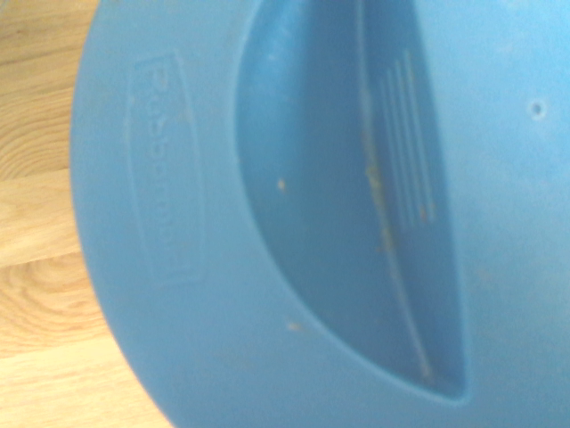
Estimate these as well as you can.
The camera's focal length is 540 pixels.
How far does point (26, 49) lie from the point of view of this shot? Measure in mm. Number only.

339

How far does point (13, 230) lie from the point of view of this shot? Measure in mm. Number only.

319

How far does point (42, 393) lie from the point of view of this shot? Measure in mm. Number only.

303

How far does point (133, 398) lie from the point of view of this shot? Measure in mm. Number only.

305

How far does point (41, 88) lie from the point of view of this shot? Measure in mm. Number only.

335

